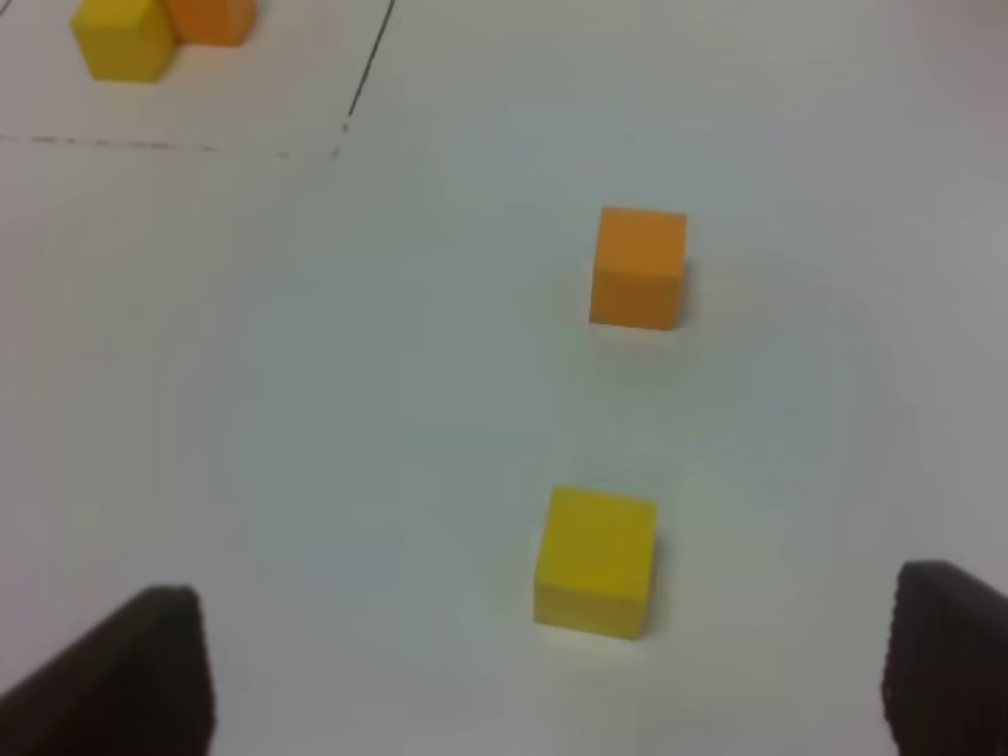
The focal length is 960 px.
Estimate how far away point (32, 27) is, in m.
0.628
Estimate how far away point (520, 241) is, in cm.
51.1
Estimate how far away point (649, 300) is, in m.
0.450
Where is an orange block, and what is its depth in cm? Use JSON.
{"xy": [641, 243], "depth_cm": 44.7}
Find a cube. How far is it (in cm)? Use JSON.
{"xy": [596, 552], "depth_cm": 34.9}
